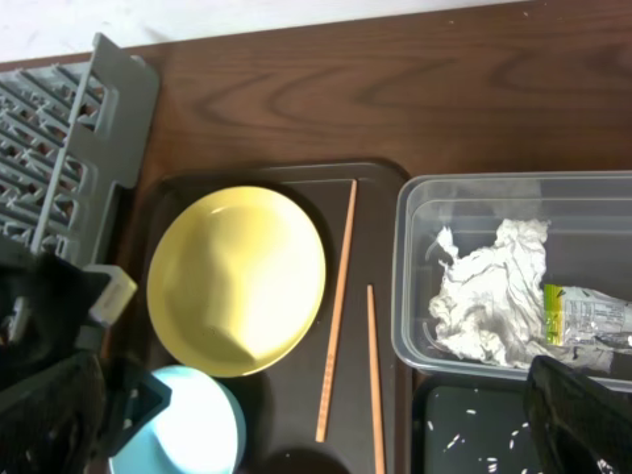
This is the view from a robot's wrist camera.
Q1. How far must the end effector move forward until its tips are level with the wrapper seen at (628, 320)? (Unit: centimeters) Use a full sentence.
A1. The axial distance from the jaws to the wrapper seen at (628, 320) is 18.2 cm.

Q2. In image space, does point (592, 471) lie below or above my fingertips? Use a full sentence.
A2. Point (592, 471) appears below the fingertips in the photo.

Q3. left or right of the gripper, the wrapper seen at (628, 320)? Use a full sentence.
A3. The side of the gripper that the wrapper seen at (628, 320) is on is the right.

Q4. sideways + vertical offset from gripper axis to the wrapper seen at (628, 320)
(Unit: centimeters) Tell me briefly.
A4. It's 23.0 cm right and 11.2 cm down.

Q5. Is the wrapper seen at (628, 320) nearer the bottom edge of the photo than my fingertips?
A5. No.

